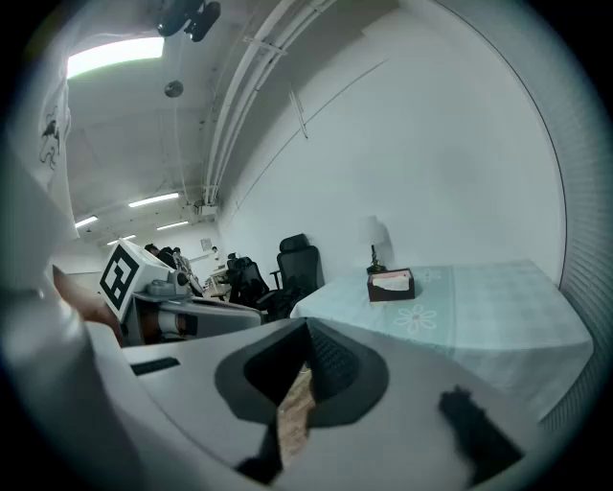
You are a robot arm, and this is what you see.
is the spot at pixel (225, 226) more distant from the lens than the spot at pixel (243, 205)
yes
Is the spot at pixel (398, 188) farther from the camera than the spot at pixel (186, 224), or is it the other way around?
spot at pixel (186, 224)
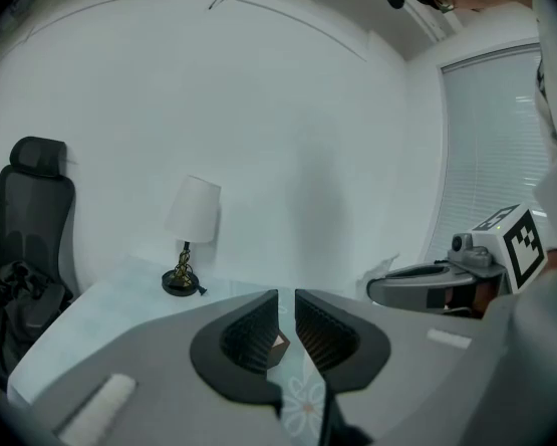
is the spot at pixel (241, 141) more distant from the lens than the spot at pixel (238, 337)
yes
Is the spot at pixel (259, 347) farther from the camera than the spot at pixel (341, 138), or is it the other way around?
spot at pixel (341, 138)
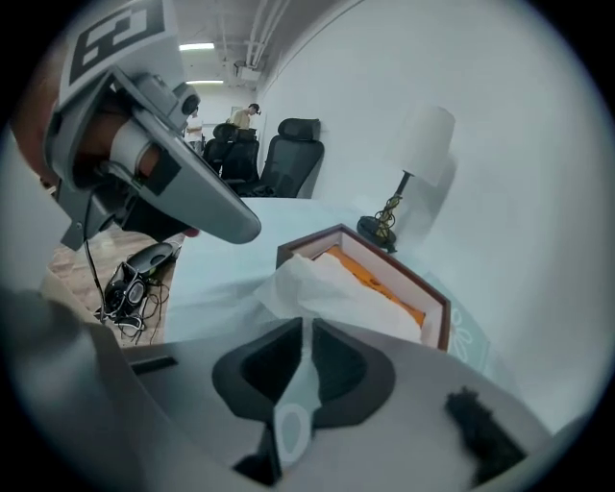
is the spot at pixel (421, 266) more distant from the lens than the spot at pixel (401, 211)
no
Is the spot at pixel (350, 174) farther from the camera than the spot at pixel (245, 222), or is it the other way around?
spot at pixel (350, 174)
